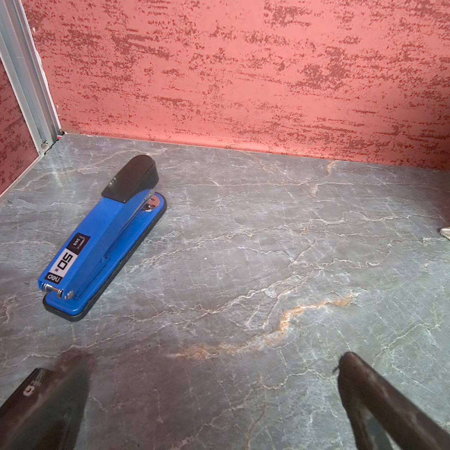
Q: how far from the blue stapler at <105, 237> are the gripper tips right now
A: My estimate: 5.9 inches.
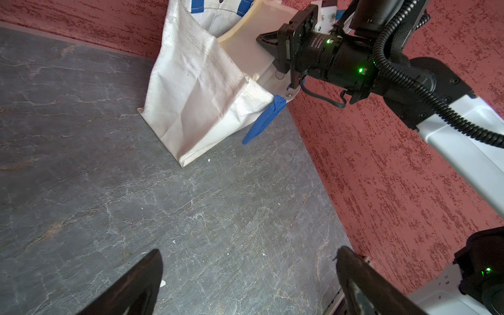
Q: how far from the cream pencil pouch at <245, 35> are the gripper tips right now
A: My estimate: 15.2 inches.
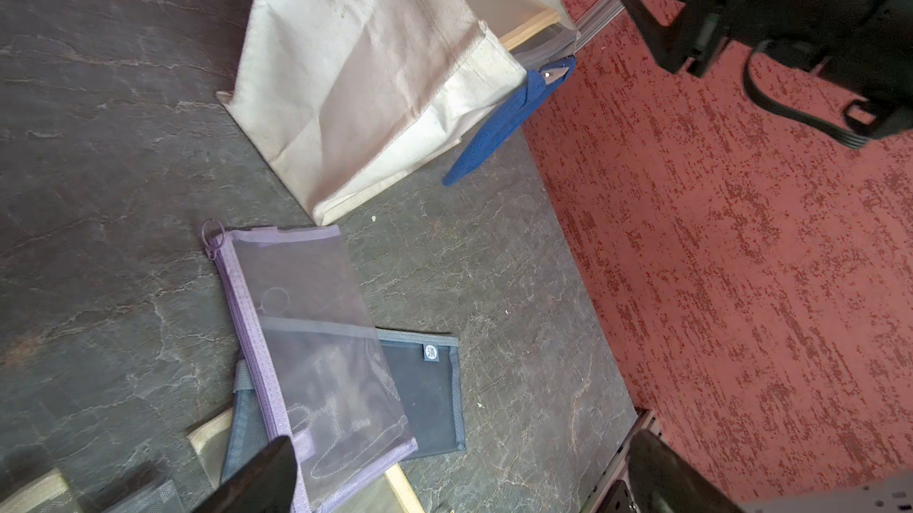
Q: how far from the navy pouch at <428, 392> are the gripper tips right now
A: My estimate: 11.4 inches.
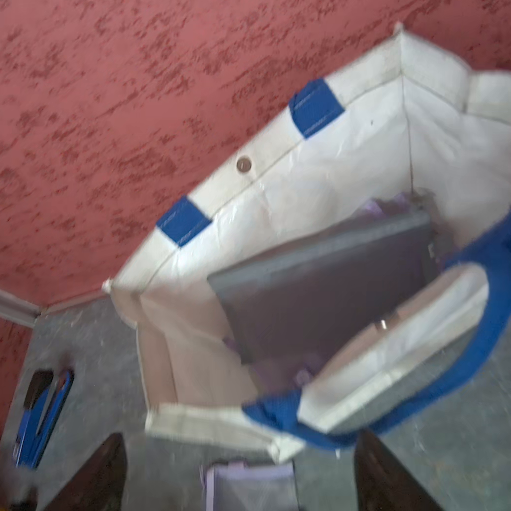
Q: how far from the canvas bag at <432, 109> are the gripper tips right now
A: My estimate: 10.8 inches.
